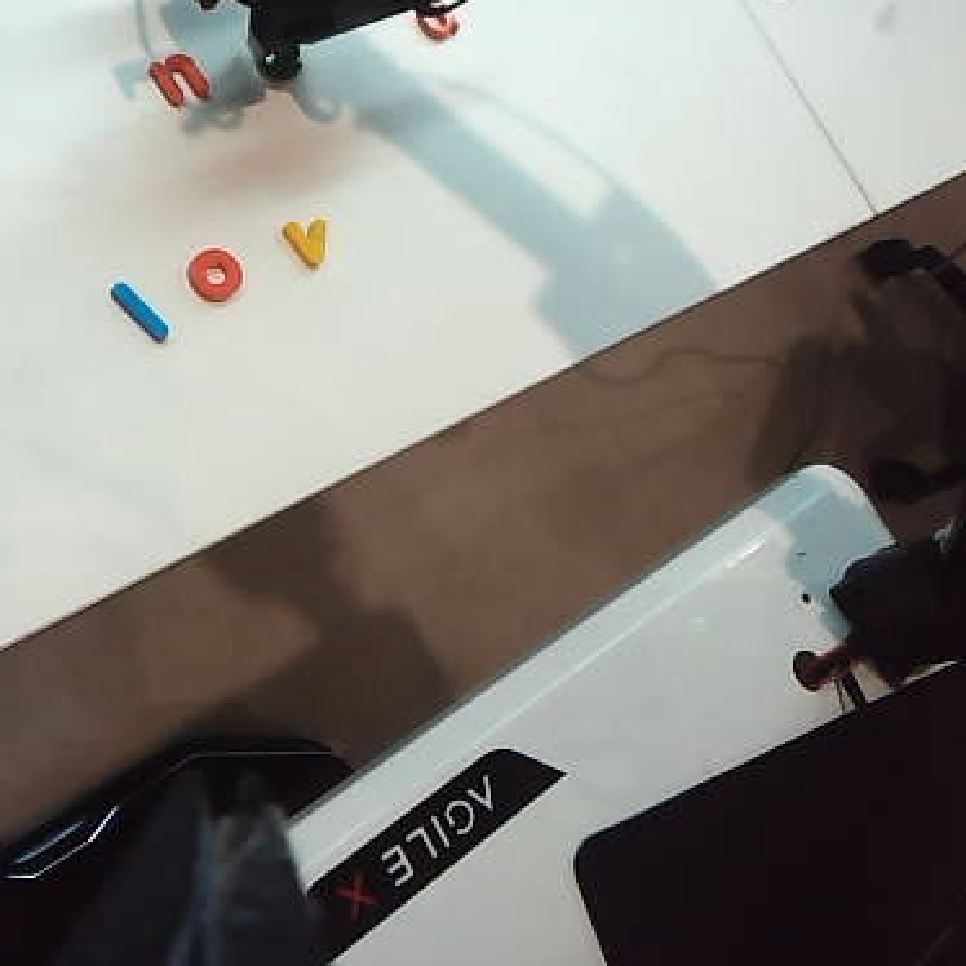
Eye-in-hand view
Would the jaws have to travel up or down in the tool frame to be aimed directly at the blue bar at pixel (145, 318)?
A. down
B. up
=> A
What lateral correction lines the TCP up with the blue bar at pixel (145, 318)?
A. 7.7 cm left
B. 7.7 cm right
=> A
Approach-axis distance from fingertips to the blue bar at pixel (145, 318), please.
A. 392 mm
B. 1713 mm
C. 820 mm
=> A
